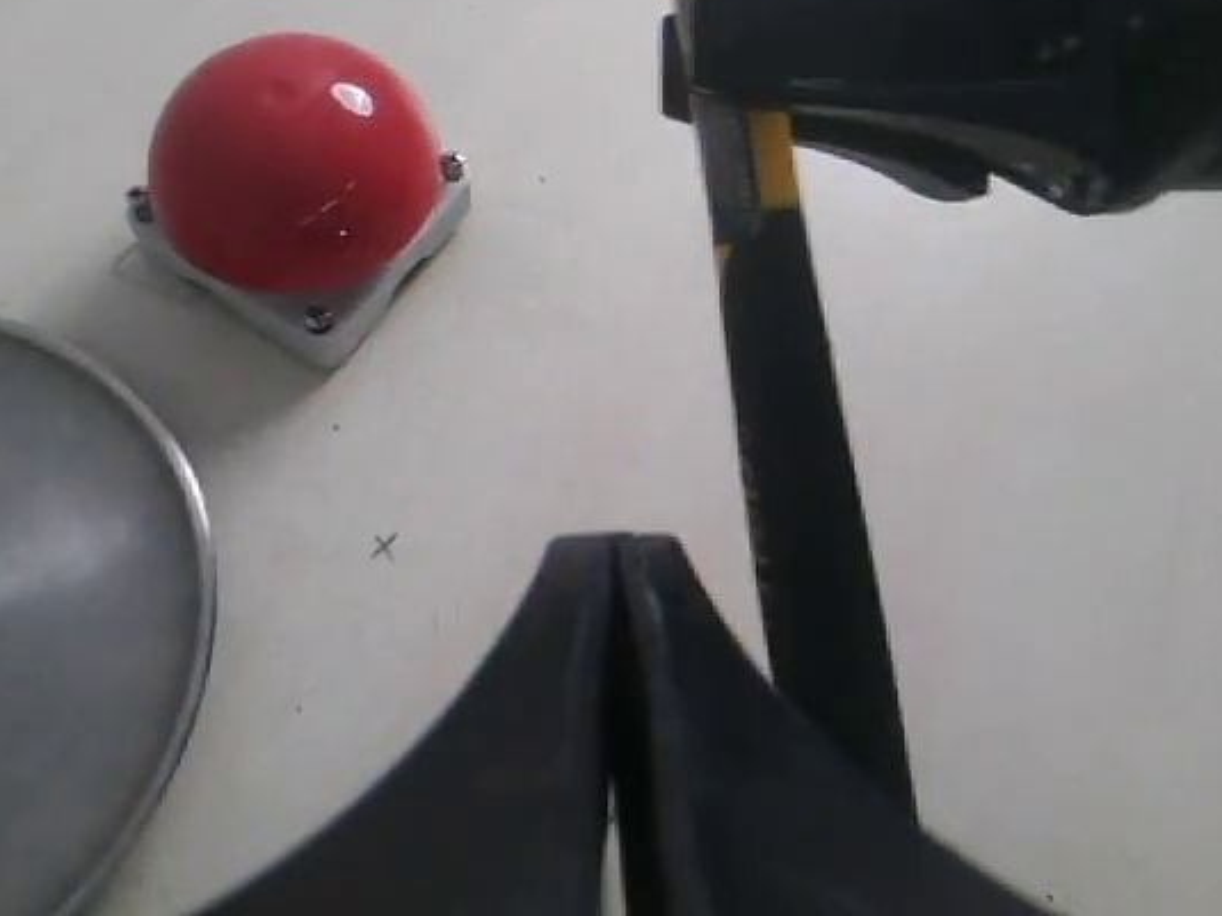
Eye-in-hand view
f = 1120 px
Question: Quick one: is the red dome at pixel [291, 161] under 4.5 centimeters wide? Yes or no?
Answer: no

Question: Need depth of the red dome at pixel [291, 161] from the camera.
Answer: 33.3 centimeters

